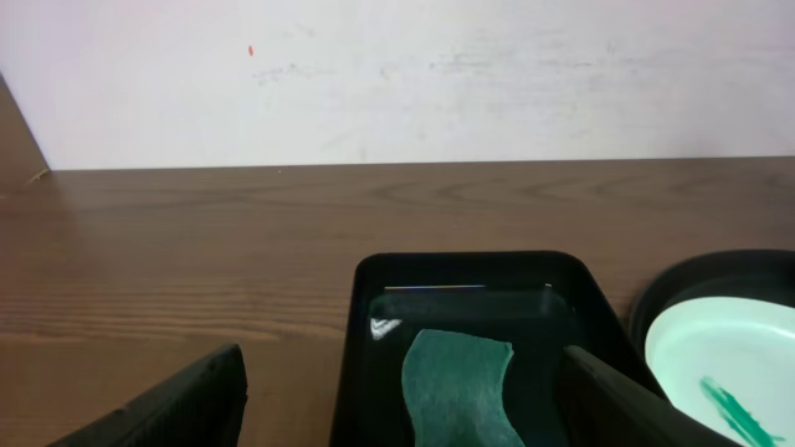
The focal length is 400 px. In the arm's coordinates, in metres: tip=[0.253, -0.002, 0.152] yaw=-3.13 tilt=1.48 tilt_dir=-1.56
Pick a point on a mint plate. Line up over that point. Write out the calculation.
Mint plate: pixel (728, 354)
Going straight down, the gripper lands: below the image
Offset right in the image ~ 0.236 m
Offset up in the image ~ 0.133 m
Image right, in the arm's axes = (cos(yaw), sin(yaw)) = (cos(-3.13), sin(-3.13)) = (-1.000, -0.012)
Image up, in the arm's axes = (-sin(yaw), cos(yaw)) = (0.012, -1.000)
Move = offset right * image right + offset up * image up = 0.236 * (-1.000, -0.012) + 0.133 * (0.012, -1.000) = (-0.234, -0.136) m
Target = tip + move = (0.253, -0.002) + (-0.234, -0.136) = (0.019, -0.138) m
Distance to move = sqrt((-0.234)**2 + (-0.136)**2) = 0.271 m
Lined up before the move (within 0.02 m)? 0.271 >= 0.02, so no
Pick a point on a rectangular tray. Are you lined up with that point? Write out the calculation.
Rectangular tray: pixel (460, 258)
Going straight down, the gripper lands: below the image
Offset right in the image ~ 0.050 m
Offset up in the image ~ 0.213 m
Image right, in the arm's axes = (cos(yaw), sin(yaw)) = (cos(-3.13), sin(-3.13)) = (-1.000, -0.012)
Image up, in the arm's axes = (-sin(yaw), cos(yaw)) = (0.012, -1.000)
Move = offset right * image right + offset up * image up = 0.050 * (-1.000, -0.012) + 0.213 * (0.012, -1.000) = (-0.047, -0.214) m
Target = tip + move = (0.253, -0.002) + (-0.047, -0.214) = (0.206, -0.216) m
Distance to move = sqrt((-0.047)**2 + (-0.214)**2) = 0.219 m
Lined up (within 0.02 m)? 0.219 >= 0.02, so no
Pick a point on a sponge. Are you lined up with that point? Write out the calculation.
Sponge: pixel (458, 385)
Going straight down, the gripper lands: below the image
Offset right in the image ~ 0.035 m
Offset up in the image ~ 0.096 m
Image right, in the arm's axes = (cos(yaw), sin(yaw)) = (cos(-3.13), sin(-3.13)) = (-1.000, -0.012)
Image up, in the arm's axes = (-sin(yaw), cos(yaw)) = (0.012, -1.000)
Move = offset right * image right + offset up * image up = 0.035 * (-1.000, -0.012) + 0.096 * (0.012, -1.000) = (-0.034, -0.096) m
Target = tip + move = (0.253, -0.002) + (-0.034, -0.096) = (0.219, -0.098) m
Distance to move = sqrt((-0.034)**2 + (-0.096)**2) = 0.102 m
Lined up (within 0.02 m)? 0.102 >= 0.02, so no
